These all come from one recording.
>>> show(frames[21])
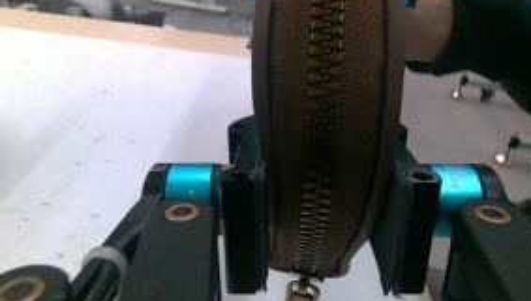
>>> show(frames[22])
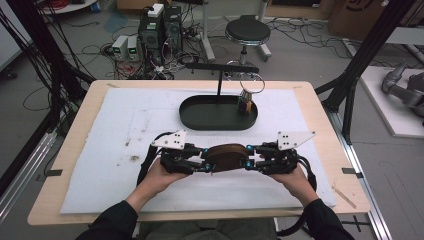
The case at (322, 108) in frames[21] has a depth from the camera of 81 millimeters.
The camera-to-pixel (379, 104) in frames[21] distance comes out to 80 millimeters.
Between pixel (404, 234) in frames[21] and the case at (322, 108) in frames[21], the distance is 30 millimeters.
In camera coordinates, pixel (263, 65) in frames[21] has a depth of 83 millimeters.
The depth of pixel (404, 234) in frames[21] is 80 millimeters.
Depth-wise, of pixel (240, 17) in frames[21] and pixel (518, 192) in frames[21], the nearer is pixel (518, 192) in frames[21].
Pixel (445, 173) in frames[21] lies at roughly 85 millimeters from the camera.
